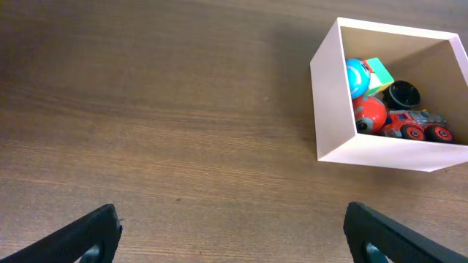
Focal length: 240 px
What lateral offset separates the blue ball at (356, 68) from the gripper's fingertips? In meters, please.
Right: 0.170 meters
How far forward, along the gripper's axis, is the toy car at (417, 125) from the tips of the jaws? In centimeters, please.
Roughly 23.4 centimeters
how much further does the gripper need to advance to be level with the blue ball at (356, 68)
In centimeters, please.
Roughly 26.6 centimeters
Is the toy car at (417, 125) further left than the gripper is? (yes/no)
No
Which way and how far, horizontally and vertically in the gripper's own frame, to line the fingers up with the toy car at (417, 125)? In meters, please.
Right: 0.259 meters and down: 0.066 meters
